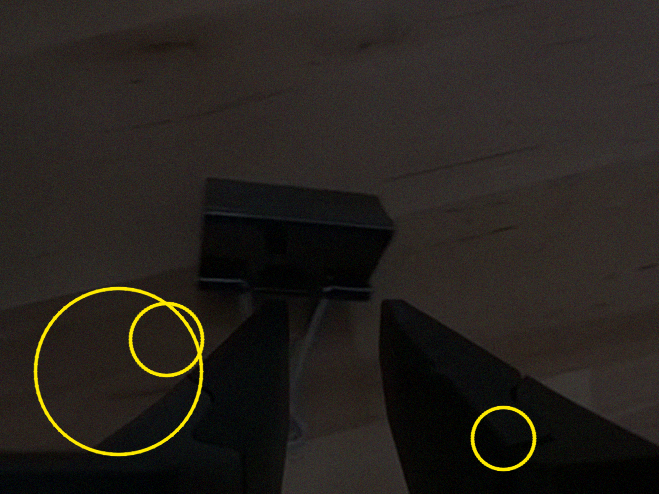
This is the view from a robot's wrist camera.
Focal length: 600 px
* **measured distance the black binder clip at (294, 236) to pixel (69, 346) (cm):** 5
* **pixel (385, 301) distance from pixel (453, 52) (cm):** 5
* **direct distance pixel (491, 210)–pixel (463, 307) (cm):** 2
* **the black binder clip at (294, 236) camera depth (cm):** 10
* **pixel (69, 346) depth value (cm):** 11
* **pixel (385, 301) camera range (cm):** 11
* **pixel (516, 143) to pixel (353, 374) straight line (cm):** 6
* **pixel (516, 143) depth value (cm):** 12
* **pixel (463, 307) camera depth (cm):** 12
